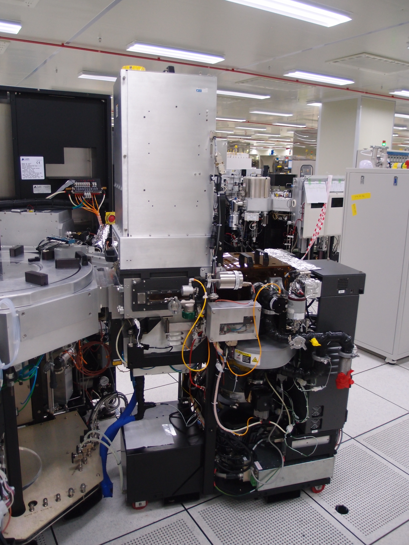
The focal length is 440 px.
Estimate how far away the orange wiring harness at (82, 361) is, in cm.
217.8
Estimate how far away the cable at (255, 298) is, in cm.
190.8
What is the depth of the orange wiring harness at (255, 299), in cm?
190.8
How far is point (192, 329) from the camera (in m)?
1.86
